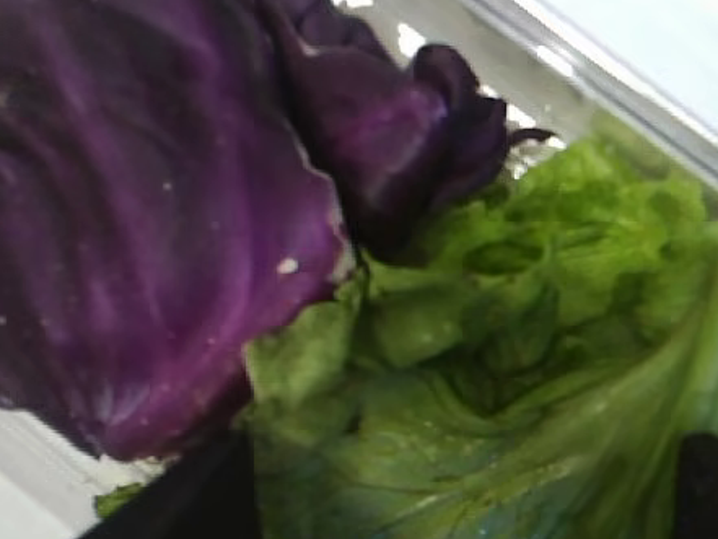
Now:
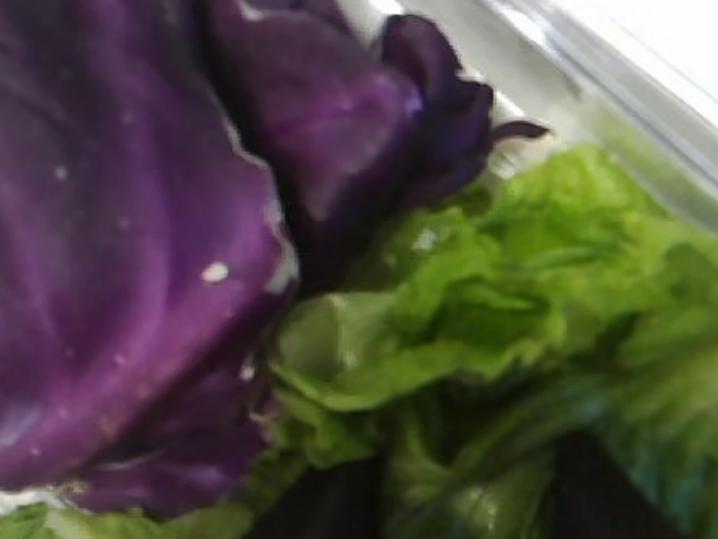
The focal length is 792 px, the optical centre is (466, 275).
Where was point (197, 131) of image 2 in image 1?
[275, 152]
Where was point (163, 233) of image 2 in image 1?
[247, 234]
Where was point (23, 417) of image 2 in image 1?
[136, 394]
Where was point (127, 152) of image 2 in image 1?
[220, 170]
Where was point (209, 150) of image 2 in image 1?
[284, 167]
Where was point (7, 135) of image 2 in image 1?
[128, 159]
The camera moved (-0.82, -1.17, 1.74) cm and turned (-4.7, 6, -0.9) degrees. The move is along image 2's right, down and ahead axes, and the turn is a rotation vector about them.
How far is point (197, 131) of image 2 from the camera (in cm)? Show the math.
Same point in image 1: (275, 152)
Lens distortion: small
With the camera's turn undone = (275, 152) rotated by (4.7, -6, 0.9) degrees = (183, 76)
Shift in y = 76 - 131 = -55 px
Pixels from centre = 76 - 275 = -199 px
Depth = (focal length × move down - pixels from centre × move ahead) / shift = (792 × (-1.17) - (-199) × 1.74) / (-55) = (-926.64 - (-346.26)) / (-55) = -580.38 / (-55) = 10.6 cm
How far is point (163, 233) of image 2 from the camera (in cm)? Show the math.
Same point in image 1: (247, 234)
Lens distortion: small
With the camera's turn undone = (247, 234) rotated by (4.7, -6, 0.9) degrees = (154, 161)
Shift in y = 161 - 233 = -72 px
Pixels from centre = 161 - 275 = -114 px
Depth = (focal length × move down - pixels from centre × move ahead) / shift = (792 × (-1.17) - (-114) × 1.74) / (-72) = (-926.64 - (-198.36)) / (-72) = -728.28 / (-72) = 10.1 cm
